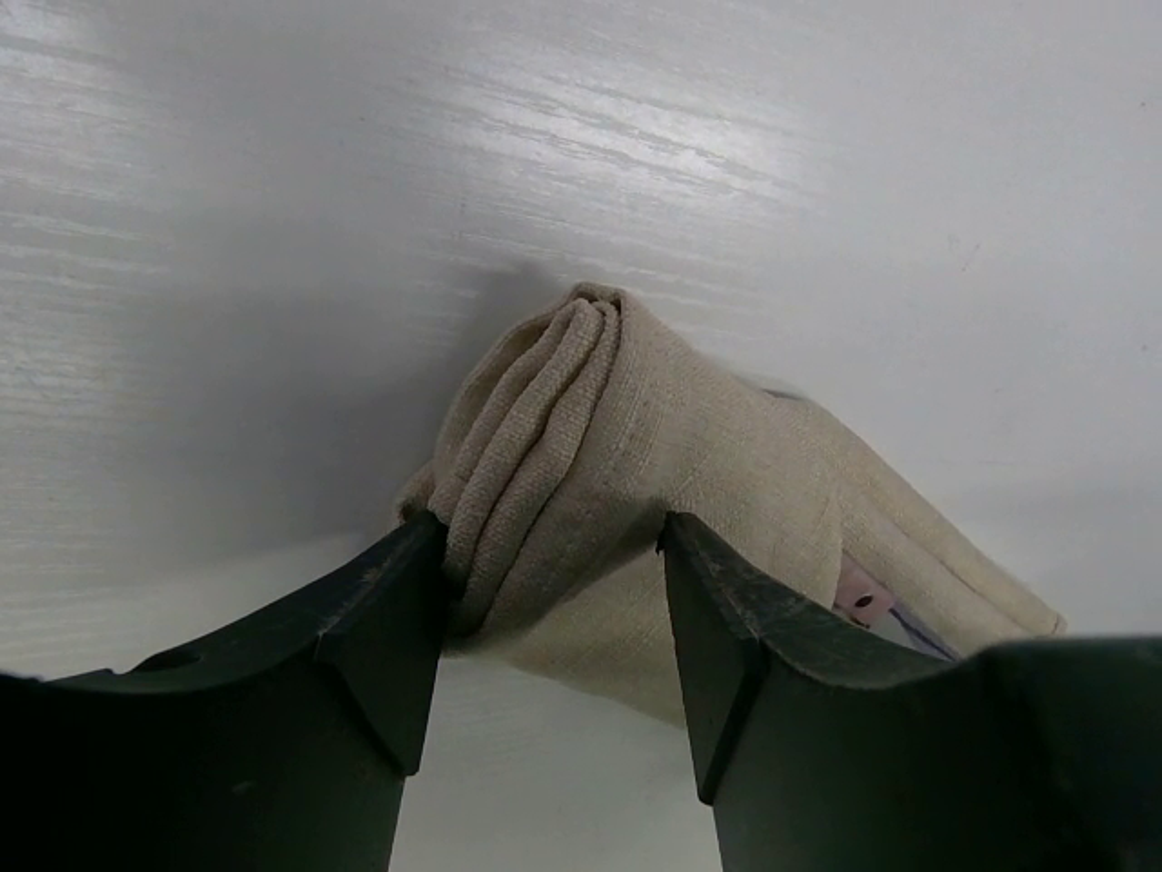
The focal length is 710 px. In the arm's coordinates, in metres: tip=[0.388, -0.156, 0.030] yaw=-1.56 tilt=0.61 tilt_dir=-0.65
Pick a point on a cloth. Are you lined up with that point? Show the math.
Cloth: pixel (590, 426)
Spot straight below the gripper: (558, 523)
Offset right in the image ≈ 0.003 m
Offset up in the image ≈ 0.026 m
Image right, in the arm's axes = (cos(yaw), sin(yaw)) = (cos(-1.56), sin(-1.56)) = (0.011, -1.000)
Image up, in the arm's axes = (-sin(yaw), cos(yaw)) = (1.000, 0.011)
Move = offset right * image right + offset up * image up = 0.003 * (0.011, -1.000) + 0.026 * (1.000, 0.011) = (0.026, -0.003) m
New position = tip + move = (0.388, -0.156) + (0.026, -0.003) = (0.414, -0.159) m
Length of the move = sqrt(0.026^2 + (-0.003)^2) = 0.026 m
Lined up (within 0.02 m)? 0.026 >= 0.02, so no
